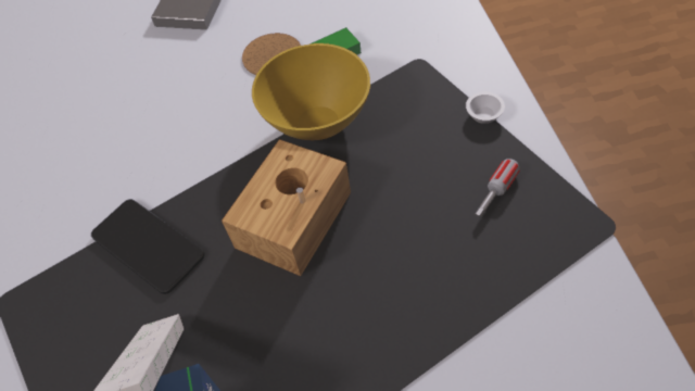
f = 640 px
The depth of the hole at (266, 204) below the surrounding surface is 6 mm.
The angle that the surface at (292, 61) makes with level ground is 68 deg.
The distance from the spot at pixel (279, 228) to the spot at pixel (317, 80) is 268 mm.
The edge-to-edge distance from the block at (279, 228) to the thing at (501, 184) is 160 mm.
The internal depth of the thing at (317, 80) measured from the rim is 73 mm.
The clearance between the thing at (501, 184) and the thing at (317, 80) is 185 mm.
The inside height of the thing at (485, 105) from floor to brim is 16 mm.
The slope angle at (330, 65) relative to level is 61 deg.
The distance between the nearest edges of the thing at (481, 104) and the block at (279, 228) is 194 mm.
